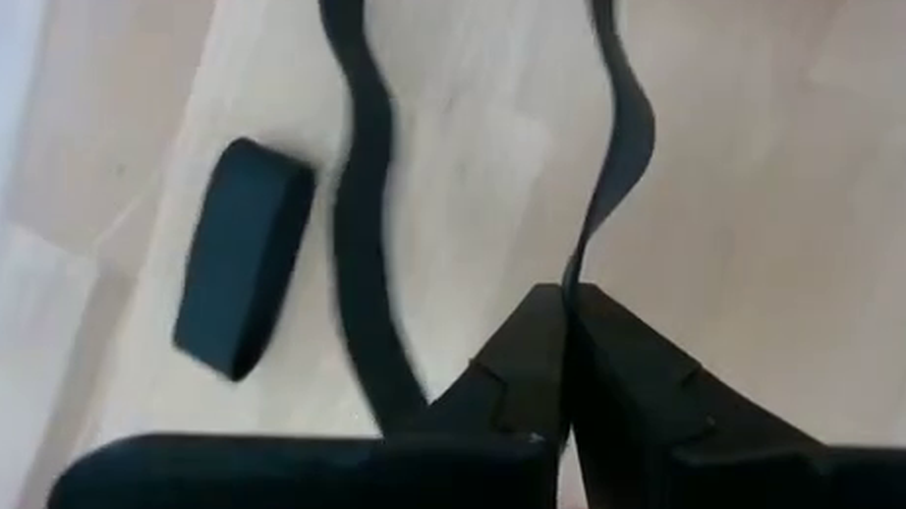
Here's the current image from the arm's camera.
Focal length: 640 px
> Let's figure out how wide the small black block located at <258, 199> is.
About 25 mm.
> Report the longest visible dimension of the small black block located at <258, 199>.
About 56 mm.
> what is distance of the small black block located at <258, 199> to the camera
About 154 mm.
